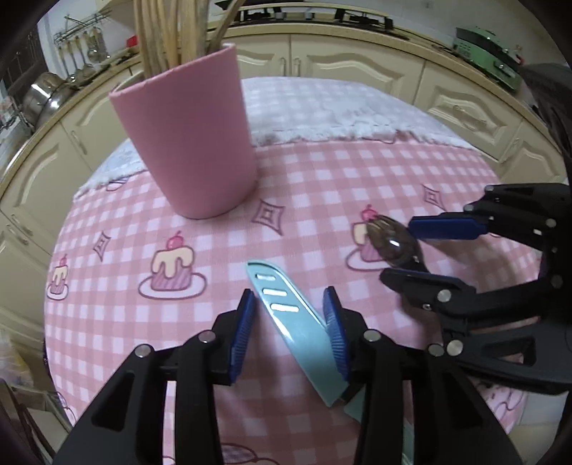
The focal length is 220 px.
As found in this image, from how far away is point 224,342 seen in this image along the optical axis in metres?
0.08

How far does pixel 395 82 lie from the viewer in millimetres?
479

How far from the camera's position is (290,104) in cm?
23.9

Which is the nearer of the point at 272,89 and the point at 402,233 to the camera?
the point at 402,233

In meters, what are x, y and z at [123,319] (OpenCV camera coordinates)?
(-0.118, 0.057, 0.118)

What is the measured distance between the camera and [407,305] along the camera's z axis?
12.0 centimetres

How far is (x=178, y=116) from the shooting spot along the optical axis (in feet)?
0.28

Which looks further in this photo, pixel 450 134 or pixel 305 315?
pixel 450 134

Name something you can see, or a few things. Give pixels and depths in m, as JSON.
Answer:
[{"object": "worktop", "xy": [321, 186], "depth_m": 0.170}, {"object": "pink cup", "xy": [189, 140], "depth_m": 0.101}, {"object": "teal knife", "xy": [296, 326], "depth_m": 0.113}]

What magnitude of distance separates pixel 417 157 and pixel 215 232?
0.21 metres

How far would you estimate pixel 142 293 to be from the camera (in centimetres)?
12.8

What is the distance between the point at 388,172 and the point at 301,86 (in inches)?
8.11

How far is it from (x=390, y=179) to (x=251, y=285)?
0.14 metres

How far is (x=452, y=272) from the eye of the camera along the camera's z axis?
0.421 ft

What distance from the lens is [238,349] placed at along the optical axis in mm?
79

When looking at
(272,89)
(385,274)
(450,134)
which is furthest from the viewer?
(272,89)

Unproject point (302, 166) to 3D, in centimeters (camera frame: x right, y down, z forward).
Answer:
(1.2, -6.2, 18.1)

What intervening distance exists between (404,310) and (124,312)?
19.2 cm
